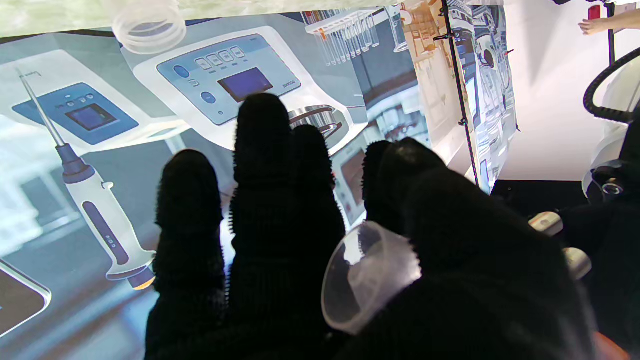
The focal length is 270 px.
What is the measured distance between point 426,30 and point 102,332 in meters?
2.858

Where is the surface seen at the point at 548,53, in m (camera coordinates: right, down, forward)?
(2.542, -1.402, 2.971)

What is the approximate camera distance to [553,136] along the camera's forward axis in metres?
3.232

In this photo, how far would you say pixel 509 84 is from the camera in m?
2.470

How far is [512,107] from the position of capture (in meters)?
2.481

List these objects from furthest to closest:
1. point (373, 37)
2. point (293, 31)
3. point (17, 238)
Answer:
point (373, 37) > point (293, 31) > point (17, 238)

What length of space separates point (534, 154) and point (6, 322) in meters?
4.445

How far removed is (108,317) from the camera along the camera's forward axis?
1.485 ft

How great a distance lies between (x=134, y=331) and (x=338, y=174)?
646mm

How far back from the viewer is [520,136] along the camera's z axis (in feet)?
11.327

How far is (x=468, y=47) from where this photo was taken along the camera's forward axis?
150.9cm

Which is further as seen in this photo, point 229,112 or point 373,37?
point 373,37

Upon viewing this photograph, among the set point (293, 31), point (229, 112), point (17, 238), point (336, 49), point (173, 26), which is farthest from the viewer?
point (336, 49)

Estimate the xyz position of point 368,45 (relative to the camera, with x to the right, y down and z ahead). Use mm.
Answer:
(204, -553, 1113)

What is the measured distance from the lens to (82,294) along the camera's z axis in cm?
43.6

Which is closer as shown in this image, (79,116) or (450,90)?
(79,116)

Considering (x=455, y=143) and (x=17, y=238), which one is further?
(x=455, y=143)

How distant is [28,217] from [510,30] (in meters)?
4.098

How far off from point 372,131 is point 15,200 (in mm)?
1001

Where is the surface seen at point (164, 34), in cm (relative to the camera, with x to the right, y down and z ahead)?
(-7.8, -7.5, 13.8)

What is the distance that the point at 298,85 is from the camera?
81.9cm

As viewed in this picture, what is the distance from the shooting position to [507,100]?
233.4 centimetres

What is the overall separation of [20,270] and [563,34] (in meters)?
4.216
